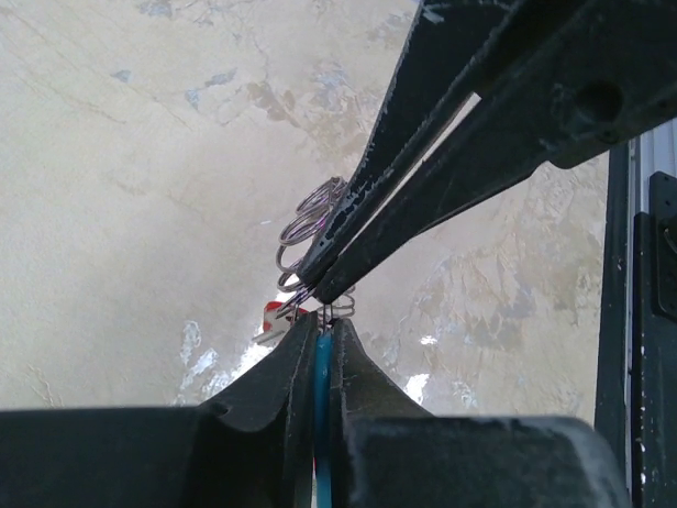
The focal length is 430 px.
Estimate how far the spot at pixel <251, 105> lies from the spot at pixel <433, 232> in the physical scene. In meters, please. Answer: 0.225 m
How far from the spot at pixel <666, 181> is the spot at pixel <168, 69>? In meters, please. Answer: 0.578 m
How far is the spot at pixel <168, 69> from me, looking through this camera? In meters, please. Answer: 0.439 m
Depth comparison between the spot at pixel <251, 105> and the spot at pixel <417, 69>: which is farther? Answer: The spot at pixel <251, 105>
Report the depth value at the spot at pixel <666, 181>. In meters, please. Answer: 0.497 m
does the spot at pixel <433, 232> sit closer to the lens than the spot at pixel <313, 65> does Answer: Yes
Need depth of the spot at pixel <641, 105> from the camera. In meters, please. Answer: 0.064 m
